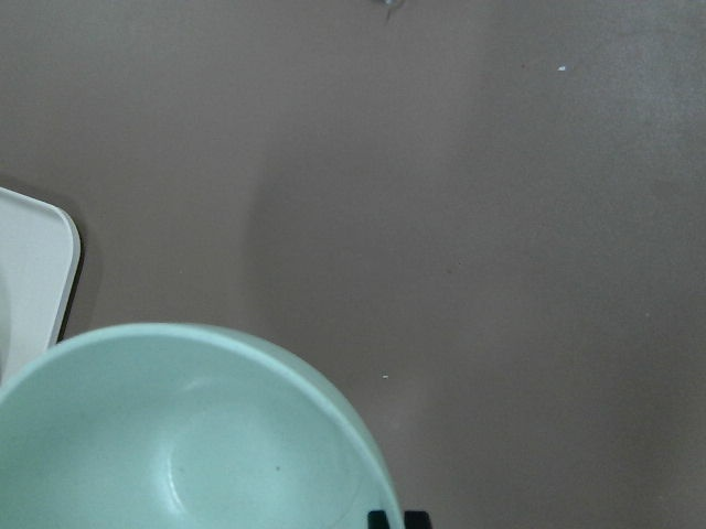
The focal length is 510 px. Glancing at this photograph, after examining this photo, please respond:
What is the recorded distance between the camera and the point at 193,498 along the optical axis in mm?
205

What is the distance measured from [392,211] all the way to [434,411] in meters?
0.117

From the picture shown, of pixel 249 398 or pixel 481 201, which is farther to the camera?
pixel 481 201

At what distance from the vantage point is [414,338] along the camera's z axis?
290 millimetres

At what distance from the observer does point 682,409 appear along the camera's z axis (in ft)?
0.799

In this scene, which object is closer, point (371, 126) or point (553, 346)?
point (553, 346)

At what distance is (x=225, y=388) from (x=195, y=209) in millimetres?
178

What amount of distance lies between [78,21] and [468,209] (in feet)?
1.118

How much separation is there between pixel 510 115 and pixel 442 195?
5.6 cm

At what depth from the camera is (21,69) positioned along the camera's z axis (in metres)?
0.416

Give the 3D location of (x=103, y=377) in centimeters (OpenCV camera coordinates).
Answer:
(-9.6, 4.4, 19.5)

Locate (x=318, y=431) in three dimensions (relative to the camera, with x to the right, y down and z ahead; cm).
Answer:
(-1.4, 6.6, 20.0)

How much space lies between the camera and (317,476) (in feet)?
0.653

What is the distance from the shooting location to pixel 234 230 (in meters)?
0.336

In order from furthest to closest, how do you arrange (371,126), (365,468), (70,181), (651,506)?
(70,181) → (371,126) → (651,506) → (365,468)

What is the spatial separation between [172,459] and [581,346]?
0.200 m

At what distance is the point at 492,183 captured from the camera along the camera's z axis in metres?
0.281

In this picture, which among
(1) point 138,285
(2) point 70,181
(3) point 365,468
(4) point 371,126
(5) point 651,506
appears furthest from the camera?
(2) point 70,181

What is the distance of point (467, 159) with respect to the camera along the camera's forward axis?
28.6 cm

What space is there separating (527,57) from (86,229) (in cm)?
32.3

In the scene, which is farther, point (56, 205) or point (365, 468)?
point (56, 205)

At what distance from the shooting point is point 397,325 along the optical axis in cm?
29.4

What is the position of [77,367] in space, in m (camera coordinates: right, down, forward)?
(-0.104, 0.040, 0.192)
